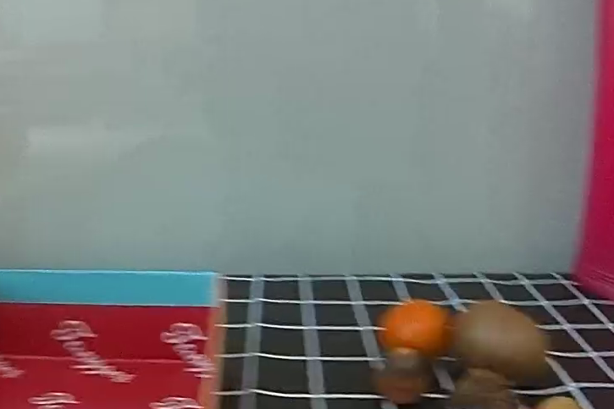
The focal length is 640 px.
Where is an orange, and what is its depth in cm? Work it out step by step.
Location: (417, 326)
Endpoints: (381, 319), (449, 333)
Size in the image = √((449 − 381)² + (333 − 319)²) = 69 px
Actual size ≈ 4.2 cm
Depth = focal length × actual size ÷ size in the image = 640 × 4.2 ÷ 69 = 39.0 cm
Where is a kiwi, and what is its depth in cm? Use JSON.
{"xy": [491, 337], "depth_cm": 34.5}
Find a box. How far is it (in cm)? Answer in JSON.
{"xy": [110, 360], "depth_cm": 38.1}
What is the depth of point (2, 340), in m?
0.377
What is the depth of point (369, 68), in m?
0.527
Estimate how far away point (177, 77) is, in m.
0.530
